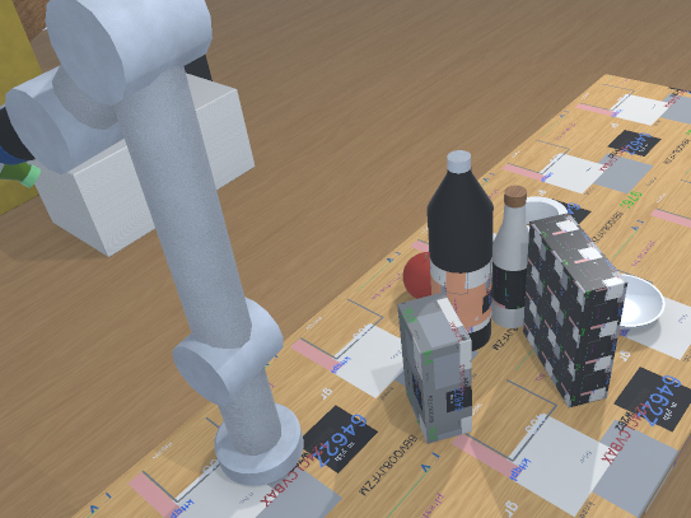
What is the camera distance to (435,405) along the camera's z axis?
0.868 meters

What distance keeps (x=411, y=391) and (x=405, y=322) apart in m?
0.128

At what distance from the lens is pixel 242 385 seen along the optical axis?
2.587ft

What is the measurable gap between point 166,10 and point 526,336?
71.2 cm

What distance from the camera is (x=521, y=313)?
1.043m

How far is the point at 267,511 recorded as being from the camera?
864 millimetres

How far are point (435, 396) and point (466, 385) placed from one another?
0.134 feet

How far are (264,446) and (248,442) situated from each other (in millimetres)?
22

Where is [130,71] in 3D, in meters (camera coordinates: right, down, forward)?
(-0.165, -0.143, 0.537)

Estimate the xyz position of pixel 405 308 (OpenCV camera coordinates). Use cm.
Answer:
(7.5, 6.2, 86.7)

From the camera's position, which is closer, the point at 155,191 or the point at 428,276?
the point at 155,191

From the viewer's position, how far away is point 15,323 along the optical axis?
239.6 centimetres

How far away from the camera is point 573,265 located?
841 mm

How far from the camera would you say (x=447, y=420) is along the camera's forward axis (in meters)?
0.892

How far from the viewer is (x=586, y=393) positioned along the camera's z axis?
91.9 cm

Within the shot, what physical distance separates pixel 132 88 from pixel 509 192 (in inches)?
21.70

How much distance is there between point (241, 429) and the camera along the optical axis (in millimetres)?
858

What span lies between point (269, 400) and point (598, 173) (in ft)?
2.783

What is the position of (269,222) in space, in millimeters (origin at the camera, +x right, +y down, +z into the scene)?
(-296, -143, 2696)
